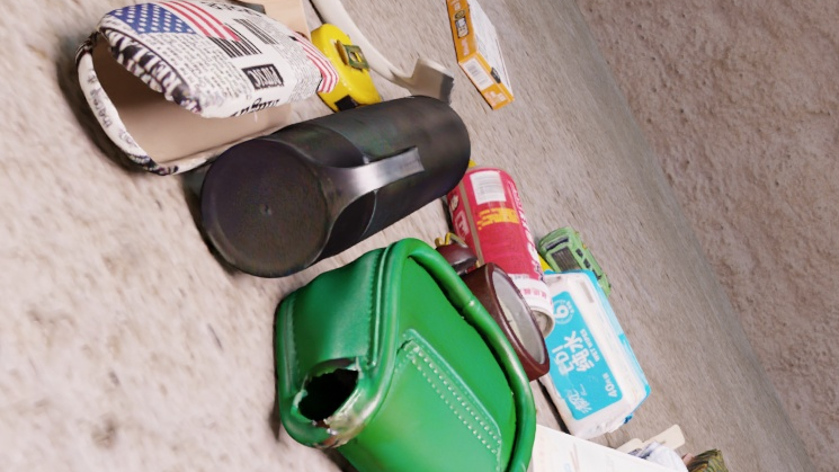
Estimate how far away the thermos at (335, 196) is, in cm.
53.9
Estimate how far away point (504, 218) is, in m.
0.894
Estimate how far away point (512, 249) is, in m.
0.713
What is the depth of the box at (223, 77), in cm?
45.2
